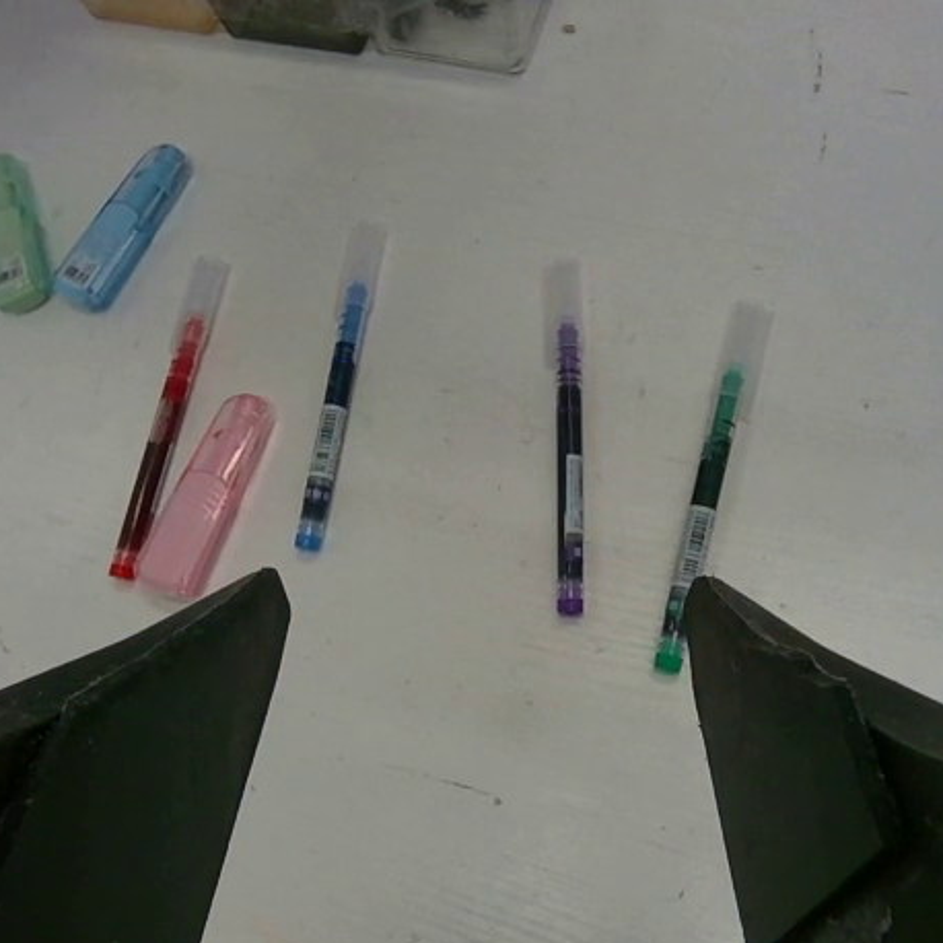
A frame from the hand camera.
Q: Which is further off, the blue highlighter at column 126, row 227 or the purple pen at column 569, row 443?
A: I'd go with the blue highlighter.
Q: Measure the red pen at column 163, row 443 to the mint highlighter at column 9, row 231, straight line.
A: It comes to 5.3in.
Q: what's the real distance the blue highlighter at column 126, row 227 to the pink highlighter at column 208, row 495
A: It's about 5.4in.
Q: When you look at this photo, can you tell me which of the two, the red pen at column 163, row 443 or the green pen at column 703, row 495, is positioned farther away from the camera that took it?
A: Looks like the red pen.
